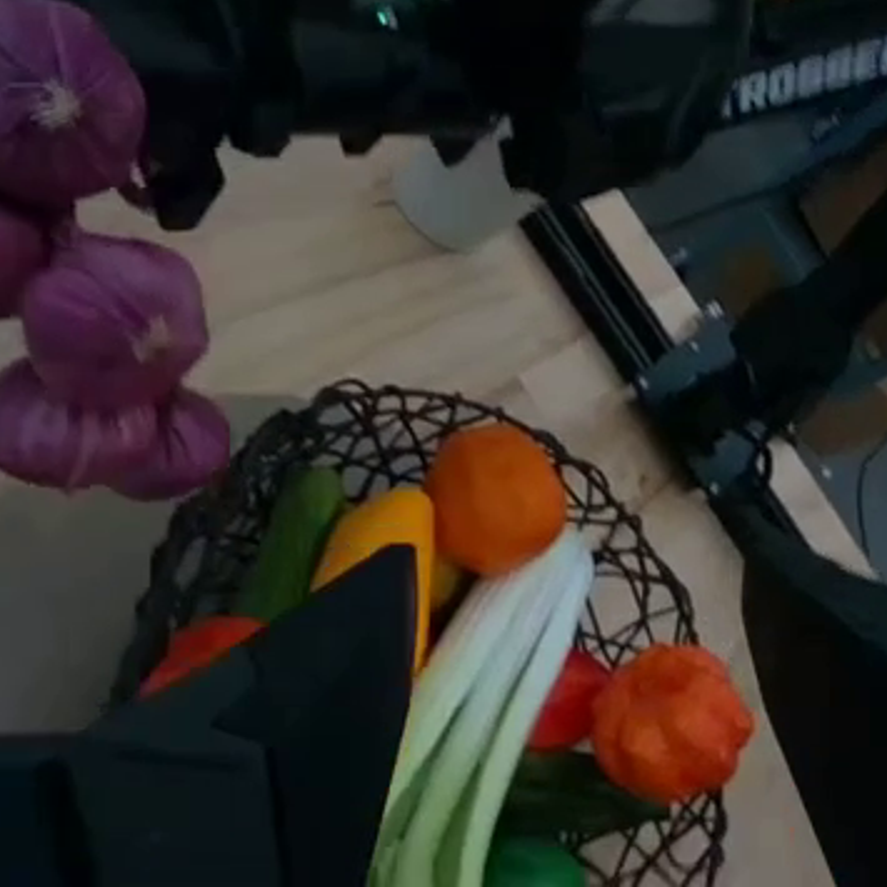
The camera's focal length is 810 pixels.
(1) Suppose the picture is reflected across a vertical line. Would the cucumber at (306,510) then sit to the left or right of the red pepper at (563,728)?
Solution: right
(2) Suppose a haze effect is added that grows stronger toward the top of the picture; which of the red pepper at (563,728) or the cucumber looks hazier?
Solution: the cucumber
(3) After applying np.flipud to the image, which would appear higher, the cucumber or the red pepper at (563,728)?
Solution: the red pepper
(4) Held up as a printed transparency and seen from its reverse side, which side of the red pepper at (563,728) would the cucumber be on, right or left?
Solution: right
